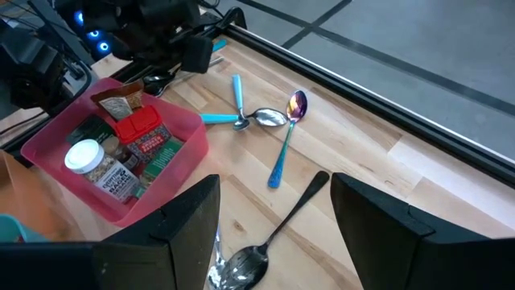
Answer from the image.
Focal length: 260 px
When the white-lidded jar at pixel 88,161 is dragged toward the photo's centre, which side of it leads, left or right? right
Reading the image from left to right, which do you come to first, the white-lidded jar at pixel 88,161 or the iridescent spoon at pixel 298,104? the white-lidded jar
From the camera's perspective, should a hand pushing the iridescent spoon at pixel 298,104 sideways toward the gripper start on its left or right side? right
